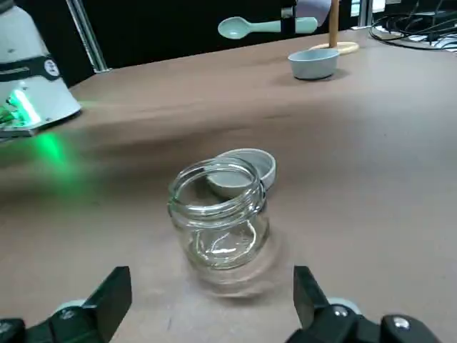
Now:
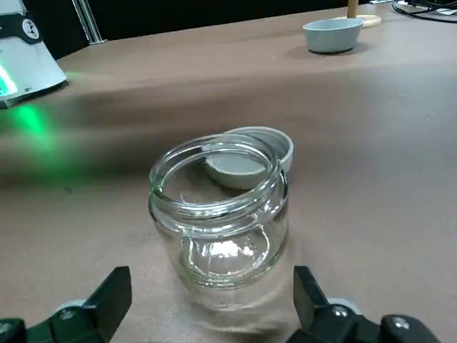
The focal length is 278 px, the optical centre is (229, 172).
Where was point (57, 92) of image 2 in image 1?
[72, 121]
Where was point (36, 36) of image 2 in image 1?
[56, 74]
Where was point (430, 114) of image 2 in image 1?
[387, 133]
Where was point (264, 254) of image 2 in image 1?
[251, 243]
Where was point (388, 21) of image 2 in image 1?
[364, 47]
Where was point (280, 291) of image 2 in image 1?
[264, 269]
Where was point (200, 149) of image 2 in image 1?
[203, 169]
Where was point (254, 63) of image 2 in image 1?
[246, 90]
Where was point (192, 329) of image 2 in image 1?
[201, 296]
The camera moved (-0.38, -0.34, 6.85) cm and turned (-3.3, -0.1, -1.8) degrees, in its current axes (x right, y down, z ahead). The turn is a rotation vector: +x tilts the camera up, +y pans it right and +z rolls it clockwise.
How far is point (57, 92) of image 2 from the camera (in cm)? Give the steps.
Match in image 1: (72, 121)
Lens distortion: small
Without the rotation = (72, 121) rotated by (3.3, 0.1, 1.8) degrees = (73, 99)
Shift in x = 73 - 57 = 16 px
Pixels from centre = 73 - 229 = -156 px
Depth = (focal length · move right - pixels from centre · move ahead) / shift = (278 · (-0.38) - (-156) · 6.85) / 16 = (-105.64 - (-1068.6)) / 16 = 962.96 / 16 = 60.2 cm
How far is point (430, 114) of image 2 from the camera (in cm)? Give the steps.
Match in image 1: (387, 133)
Lens distortion: small
Without the rotation = (387, 133) rotated by (3.3, 0.1, 1.8) degrees = (391, 122)
Shift in x = 391 - 430 = -39 px
Pixels from centre = 391 - 229 = 162 px
Depth = (focal length · move right - pixels from centre · move ahead) / shift = (278 · (-0.38) - 162 · 6.85) / (-39) = (-105.64 - 1109.7) / (-39) = -1215.34 / (-39) = 31.2 cm
